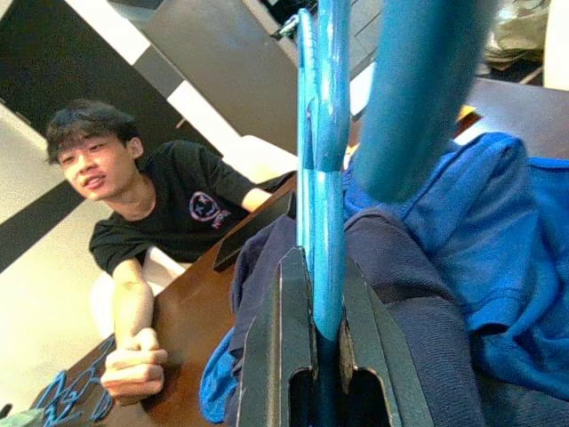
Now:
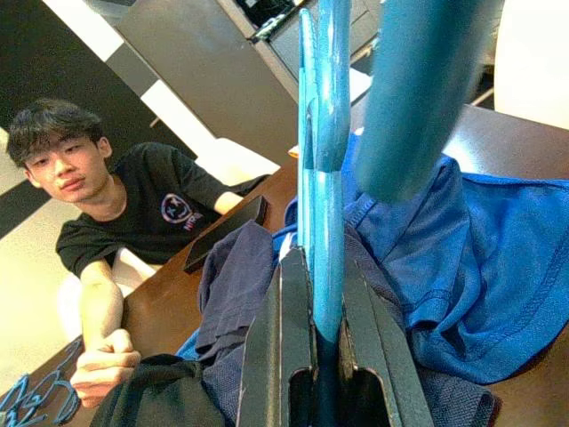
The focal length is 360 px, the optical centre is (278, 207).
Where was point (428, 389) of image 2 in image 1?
[498, 403]
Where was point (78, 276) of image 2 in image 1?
[111, 274]
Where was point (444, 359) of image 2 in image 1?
[518, 369]
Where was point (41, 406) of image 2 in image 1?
[77, 402]
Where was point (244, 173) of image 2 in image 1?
[271, 169]
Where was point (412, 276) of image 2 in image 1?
[472, 272]
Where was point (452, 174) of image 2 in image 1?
[516, 157]
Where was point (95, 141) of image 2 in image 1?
[123, 141]
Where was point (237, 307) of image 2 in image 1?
hidden
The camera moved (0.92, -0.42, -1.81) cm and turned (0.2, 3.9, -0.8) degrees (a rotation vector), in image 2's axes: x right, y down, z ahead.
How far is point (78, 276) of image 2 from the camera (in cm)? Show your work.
Same point in image 1: (111, 274)
Lens distortion: small
Without the rotation = (111, 274) rotated by (-0.2, -3.9, 0.8) degrees = (79, 275)
Shift in x = 79 - 78 = 1 px, too small to triangulate
Depth ~ 84.8 cm
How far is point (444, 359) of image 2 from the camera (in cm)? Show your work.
Same point in image 1: (518, 369)
Lens distortion: small
Without the rotation = (518, 369) rotated by (-0.2, -3.9, 0.8) degrees = (482, 367)
Shift in x = 482 - 444 = 38 px
Pixels from centre = 482 - 278 = 204 px
Depth = (focal length * move right - pixels from centre * move ahead) / shift = (360 * 0.92 - 204 * (-1.81)) / 38 = (331.2 - (-369.24)) / 38 = 700.44 / 38 = 18.4 cm
